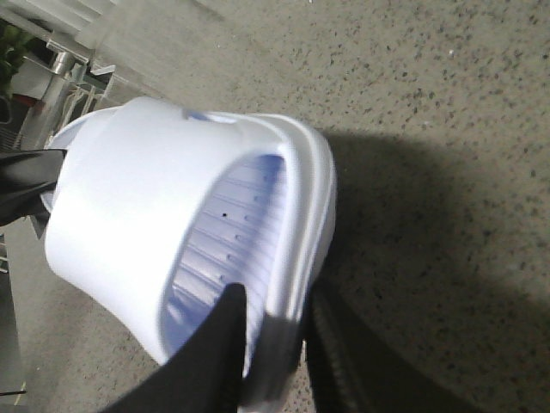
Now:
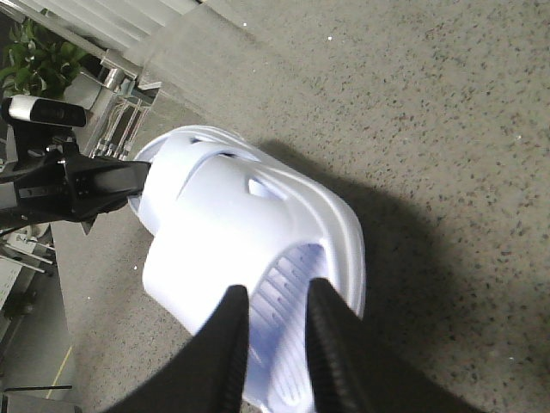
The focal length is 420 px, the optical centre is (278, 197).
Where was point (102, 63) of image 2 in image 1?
[48, 46]
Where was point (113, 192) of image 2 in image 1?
moved
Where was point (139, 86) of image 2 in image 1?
[92, 71]
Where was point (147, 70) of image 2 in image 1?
[99, 53]
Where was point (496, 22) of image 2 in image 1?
out of view
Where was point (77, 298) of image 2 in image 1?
[29, 313]
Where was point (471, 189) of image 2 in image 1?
[531, 189]
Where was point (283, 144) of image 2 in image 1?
hidden
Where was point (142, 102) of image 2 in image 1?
[96, 89]
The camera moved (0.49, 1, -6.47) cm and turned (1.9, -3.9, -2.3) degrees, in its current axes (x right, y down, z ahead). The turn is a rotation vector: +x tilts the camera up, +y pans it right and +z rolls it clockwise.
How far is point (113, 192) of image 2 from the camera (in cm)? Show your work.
In image 1: it moved, so can't triangulate
Depth: about 36.8 cm
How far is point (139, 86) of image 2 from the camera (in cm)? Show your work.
In image 1: (92, 71)
Lens distortion: small
Corrected for the turn = (92, 71) rotated by (-1.9, 3.9, 2.3) degrees = (131, 83)
Parallax in x = 131 - 139 = -8 px, too small to triangulate
Depth: about 105.1 cm
